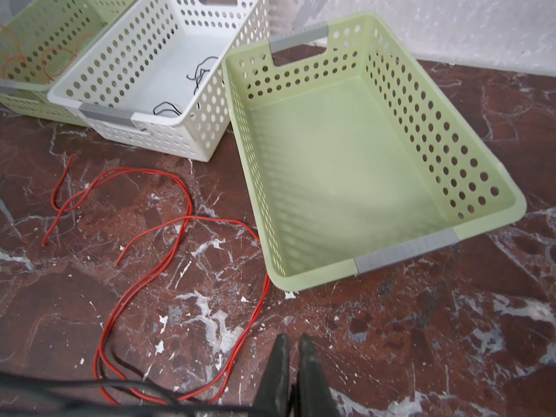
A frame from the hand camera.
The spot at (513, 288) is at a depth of 0.220 m.
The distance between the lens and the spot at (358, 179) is 0.291 m.
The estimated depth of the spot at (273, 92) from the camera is 0.360 m.
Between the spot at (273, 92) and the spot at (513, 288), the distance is 0.367 m.
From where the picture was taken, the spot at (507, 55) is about 0.357 m away.
